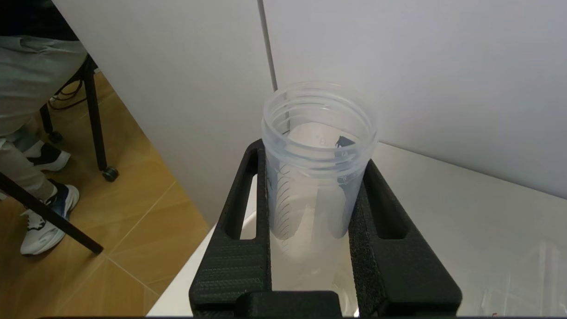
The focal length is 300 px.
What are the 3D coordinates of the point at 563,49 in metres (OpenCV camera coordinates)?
(0.165, -0.065, 0.177)

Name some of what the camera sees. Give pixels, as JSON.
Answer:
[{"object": "empty clear test tube", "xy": [316, 168]}]

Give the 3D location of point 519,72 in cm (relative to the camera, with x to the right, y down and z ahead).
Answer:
(15.6, -5.8, 19.8)

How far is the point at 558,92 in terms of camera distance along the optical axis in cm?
19.5

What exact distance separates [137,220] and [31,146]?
68.1 cm

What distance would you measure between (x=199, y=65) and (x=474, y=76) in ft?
1.009

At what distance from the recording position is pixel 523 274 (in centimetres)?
21.0

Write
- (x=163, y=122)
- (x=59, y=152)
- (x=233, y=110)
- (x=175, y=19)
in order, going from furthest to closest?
(x=59, y=152) > (x=163, y=122) > (x=233, y=110) > (x=175, y=19)

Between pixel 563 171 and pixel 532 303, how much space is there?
106 millimetres

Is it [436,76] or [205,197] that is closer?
[436,76]

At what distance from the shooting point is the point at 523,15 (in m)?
0.174

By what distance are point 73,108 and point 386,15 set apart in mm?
2120

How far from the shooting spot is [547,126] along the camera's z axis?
0.703 feet

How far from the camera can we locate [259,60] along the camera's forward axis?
12.58 inches

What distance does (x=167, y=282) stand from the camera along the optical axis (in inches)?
41.15

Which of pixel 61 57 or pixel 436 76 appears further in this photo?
pixel 61 57

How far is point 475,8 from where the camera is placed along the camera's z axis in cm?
18.3

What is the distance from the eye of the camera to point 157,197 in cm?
129.3
